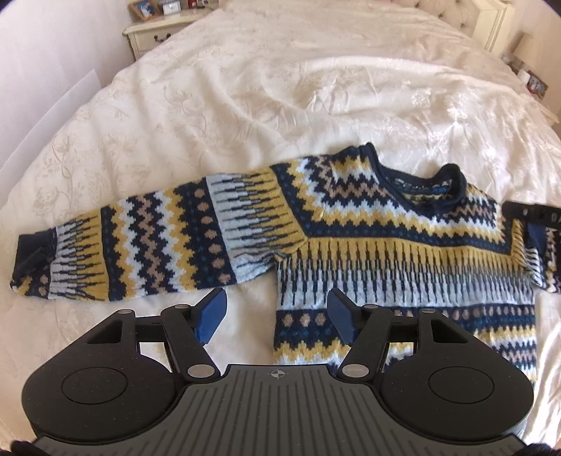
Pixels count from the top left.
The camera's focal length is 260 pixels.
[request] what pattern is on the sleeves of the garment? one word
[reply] Stripes
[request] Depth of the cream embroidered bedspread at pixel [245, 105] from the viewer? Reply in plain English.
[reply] 425 mm, roughly.
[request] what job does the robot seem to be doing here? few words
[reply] Probably folding clothes
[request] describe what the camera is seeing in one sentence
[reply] A long-sleeved top in navy, tan and cream lies spread out on a pale textured bedspread, with a black two-fingered gripper at the bottom of the view.
